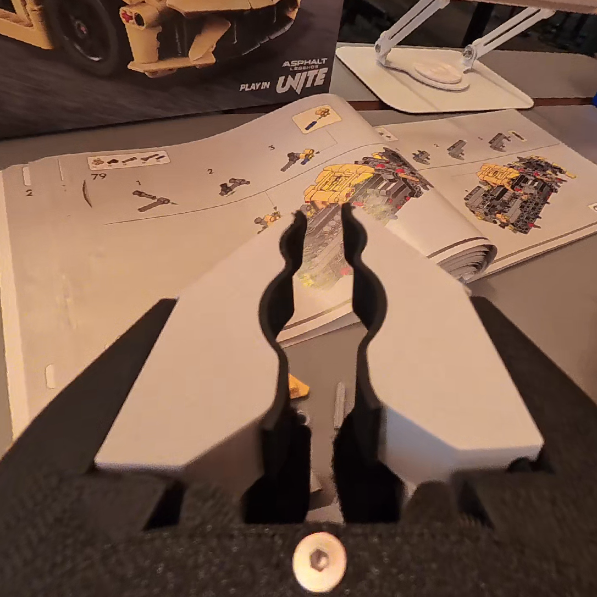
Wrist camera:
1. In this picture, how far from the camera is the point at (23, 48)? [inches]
Around 11.1 in
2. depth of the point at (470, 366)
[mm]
Around 79 mm
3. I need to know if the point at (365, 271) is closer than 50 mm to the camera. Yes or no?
No
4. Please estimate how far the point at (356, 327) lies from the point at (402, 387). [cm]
Around 18.4 cm
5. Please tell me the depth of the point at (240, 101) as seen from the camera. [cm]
Around 38.5 cm
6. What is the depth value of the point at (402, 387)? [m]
Around 0.076 m
